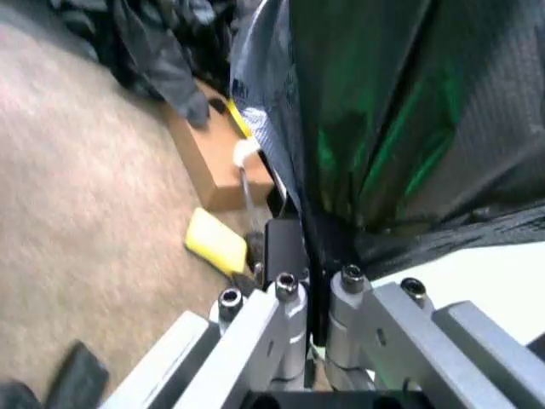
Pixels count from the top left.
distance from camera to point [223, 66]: 72.2 cm.
